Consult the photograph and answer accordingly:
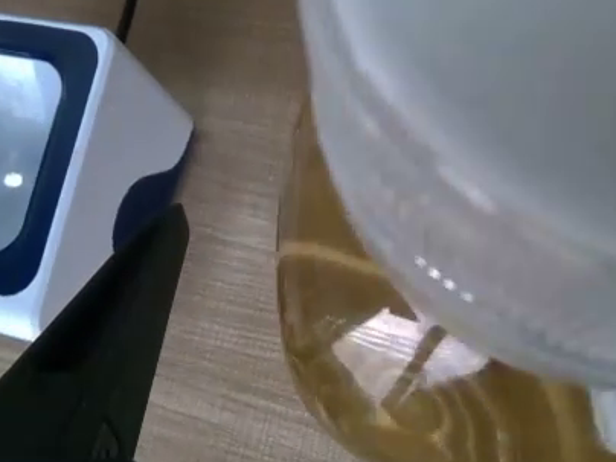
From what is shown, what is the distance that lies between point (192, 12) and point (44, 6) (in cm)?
9.5

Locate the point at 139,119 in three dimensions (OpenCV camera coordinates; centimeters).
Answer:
(-7.4, -4.9, 22.7)

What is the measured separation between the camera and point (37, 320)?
18.9 centimetres

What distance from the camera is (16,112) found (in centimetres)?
21.0

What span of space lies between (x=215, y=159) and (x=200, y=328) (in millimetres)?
89

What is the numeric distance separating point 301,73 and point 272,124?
0.114 ft

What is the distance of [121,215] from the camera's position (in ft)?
0.726

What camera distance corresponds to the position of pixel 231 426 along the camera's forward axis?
221 millimetres

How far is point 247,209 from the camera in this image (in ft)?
0.839

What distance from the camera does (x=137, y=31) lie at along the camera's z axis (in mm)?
302

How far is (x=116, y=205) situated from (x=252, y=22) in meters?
0.144

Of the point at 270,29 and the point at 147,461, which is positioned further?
the point at 270,29

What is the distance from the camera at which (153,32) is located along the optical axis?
301 mm

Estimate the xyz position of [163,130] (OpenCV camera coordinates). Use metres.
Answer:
(-0.068, -0.048, 0.244)

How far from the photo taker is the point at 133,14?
0.307m

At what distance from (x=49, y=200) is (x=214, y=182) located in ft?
0.274

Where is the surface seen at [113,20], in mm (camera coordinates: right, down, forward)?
(-116, -126, 309)

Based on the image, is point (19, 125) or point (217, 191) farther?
point (217, 191)

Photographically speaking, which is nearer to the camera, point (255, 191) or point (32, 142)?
point (32, 142)

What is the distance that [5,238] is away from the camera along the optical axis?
196 millimetres

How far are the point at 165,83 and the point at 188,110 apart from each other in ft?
0.079
